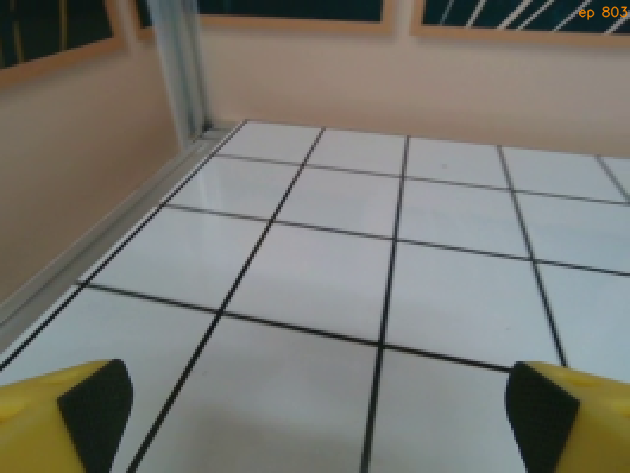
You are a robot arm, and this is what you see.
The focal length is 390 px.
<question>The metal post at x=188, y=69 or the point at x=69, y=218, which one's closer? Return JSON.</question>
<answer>{"result": "point at x=69, y=218"}</answer>
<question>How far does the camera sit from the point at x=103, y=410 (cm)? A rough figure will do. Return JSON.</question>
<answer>{"result_cm": 8}</answer>
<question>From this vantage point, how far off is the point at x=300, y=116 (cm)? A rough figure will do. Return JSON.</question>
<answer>{"result_cm": 49}</answer>
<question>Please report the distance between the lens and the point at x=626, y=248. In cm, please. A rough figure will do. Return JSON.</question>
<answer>{"result_cm": 30}</answer>
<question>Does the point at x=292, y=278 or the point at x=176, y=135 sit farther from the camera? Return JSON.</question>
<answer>{"result": "point at x=176, y=135"}</answer>
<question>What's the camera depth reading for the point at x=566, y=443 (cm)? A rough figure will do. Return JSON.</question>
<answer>{"result_cm": 7}</answer>
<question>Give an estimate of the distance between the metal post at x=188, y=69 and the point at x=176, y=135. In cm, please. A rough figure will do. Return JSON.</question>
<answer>{"result_cm": 8}</answer>
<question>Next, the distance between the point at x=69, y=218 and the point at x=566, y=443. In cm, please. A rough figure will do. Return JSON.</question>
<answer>{"result_cm": 38}</answer>
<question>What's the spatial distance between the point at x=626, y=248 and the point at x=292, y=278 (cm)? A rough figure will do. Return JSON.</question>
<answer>{"result_cm": 26}</answer>
